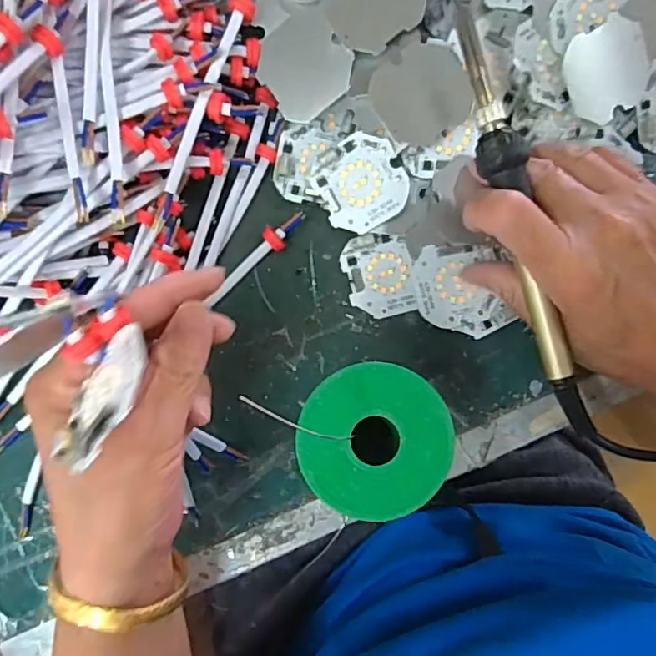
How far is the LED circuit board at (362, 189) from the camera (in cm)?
30.7
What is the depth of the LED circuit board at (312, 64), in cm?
30.1
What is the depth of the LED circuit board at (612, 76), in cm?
30.3
